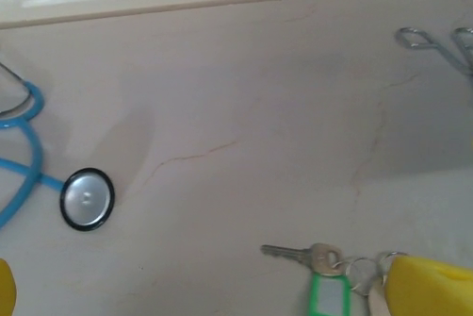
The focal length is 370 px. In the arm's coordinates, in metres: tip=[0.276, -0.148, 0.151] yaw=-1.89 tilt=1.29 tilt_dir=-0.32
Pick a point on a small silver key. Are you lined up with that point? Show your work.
Small silver key: at (322, 257)
Going straight down, the gripper lands: below the picture
Error right in the picture ≈ 0.084 m
Error up in the picture ≈ 0.085 m
Picture right, in the arm's axes = (cos(yaw), sin(yaw)) = (cos(-1.89), sin(-1.89)) = (-0.314, -0.949)
Picture up, in the arm's axes = (-sin(yaw), cos(yaw)) = (0.949, -0.314)
Move = error right × picture right + error up × picture up = 0.084 × (-0.314, -0.949) + 0.085 × (0.949, -0.314) = (0.054, -0.106) m
New position = tip + move = (0.276, -0.148) + (0.054, -0.106) = (0.330, -0.254) m
Length of the move = √(0.054² + (-0.106)²) = 0.119 m
Lined up (within 0.02 m)? 0.119 ≥ 0.02, so no
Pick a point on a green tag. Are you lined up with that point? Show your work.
Green tag: at (331, 291)
Going straight down, the gripper lands: below the picture
Error right in the picture ≈ 0.082 m
Error up in the picture ≈ 0.061 m
Picture right, in the arm's axes = (cos(yaw), sin(yaw)) = (cos(-1.89), sin(-1.89)) = (-0.314, -0.949)
Picture up, in the arm's axes = (-sin(yaw), cos(yaw)) = (0.949, -0.314)
Move = error right × picture right + error up × picture up = 0.082 × (-0.314, -0.949) + 0.061 × (0.949, -0.314) = (0.032, -0.097) m
New position = tip + move = (0.276, -0.148) + (0.032, -0.097) = (0.308, -0.245) m
Length of the move = √(0.032² + (-0.097)²) = 0.102 m
Lined up (within 0.02 m)? 0.102 ≥ 0.02, so no
